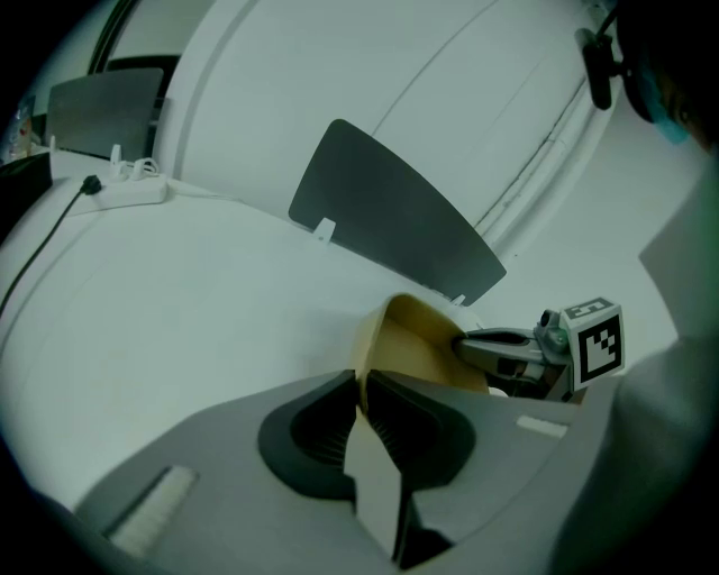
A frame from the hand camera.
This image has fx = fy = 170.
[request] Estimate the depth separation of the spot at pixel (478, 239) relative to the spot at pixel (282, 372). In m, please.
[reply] 0.289 m
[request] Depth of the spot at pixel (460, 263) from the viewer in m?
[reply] 0.513 m
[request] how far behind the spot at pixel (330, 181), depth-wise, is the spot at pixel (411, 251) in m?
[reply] 0.150 m
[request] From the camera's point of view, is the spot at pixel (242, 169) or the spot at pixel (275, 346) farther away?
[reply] The spot at pixel (242, 169)
